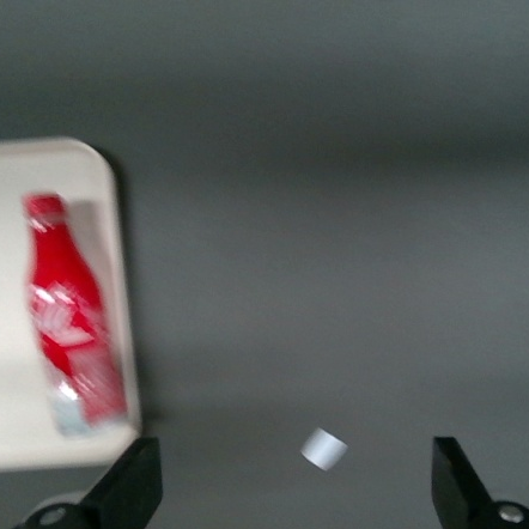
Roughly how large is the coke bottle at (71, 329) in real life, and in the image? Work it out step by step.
Physical size: about 18.2 cm
Endpoints: (40, 194), (95, 431)
Size in pixels = sqrt((95 - 40)^2 + (431 - 194)^2) = 243 px
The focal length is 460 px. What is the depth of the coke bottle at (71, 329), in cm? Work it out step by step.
Depth = focal length * physical size / size in pixels = 460 * 18.2 / 243 = 34.5 cm
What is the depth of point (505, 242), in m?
0.382
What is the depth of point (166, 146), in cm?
37.0
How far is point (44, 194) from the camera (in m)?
0.343
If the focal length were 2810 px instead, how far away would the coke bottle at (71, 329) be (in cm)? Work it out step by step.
Depth = focal length * physical size / size in pixels = 2810 * 18.2 / 243 = 210.5 cm
